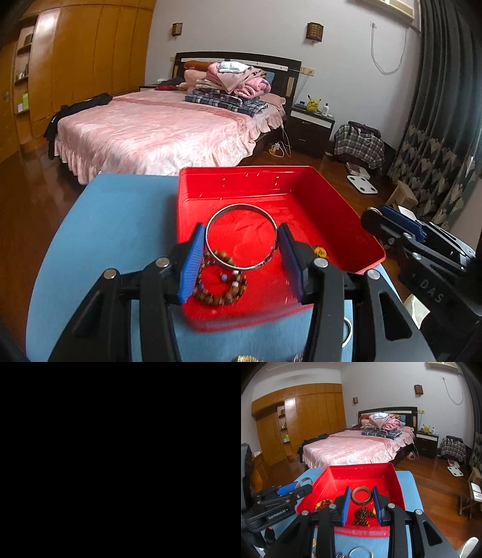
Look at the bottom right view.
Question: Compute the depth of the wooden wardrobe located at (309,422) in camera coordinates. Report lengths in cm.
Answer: 253.7 centimetres.

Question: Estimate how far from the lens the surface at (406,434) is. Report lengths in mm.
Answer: 1564 millimetres.

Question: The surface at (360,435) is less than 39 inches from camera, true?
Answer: Nope.

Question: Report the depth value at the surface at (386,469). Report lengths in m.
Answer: 0.325 metres.

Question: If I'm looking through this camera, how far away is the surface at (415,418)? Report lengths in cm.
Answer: 166.7 centimetres.

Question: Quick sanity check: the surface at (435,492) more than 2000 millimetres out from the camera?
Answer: Nope.

